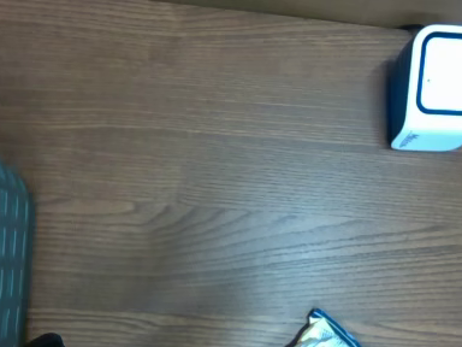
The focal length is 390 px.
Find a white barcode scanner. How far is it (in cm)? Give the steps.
Pixel: (438, 77)
Endpoints: (429, 149), (445, 25)
Span in pixels = √((445 - 429)² + (149 - 25)²) = 125 px
Physical span ≈ 13.5 cm
Depth = focal length × physical span / span in pixels = 390 × 13.5 / 125 = 42.1 cm
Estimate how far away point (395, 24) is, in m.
0.502
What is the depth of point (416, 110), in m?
0.422
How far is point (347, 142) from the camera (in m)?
0.481
